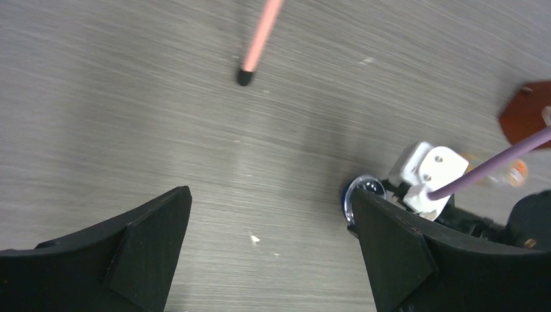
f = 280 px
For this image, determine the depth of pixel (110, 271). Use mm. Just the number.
76

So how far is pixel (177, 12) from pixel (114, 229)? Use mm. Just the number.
303

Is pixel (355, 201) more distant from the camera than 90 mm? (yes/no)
Yes

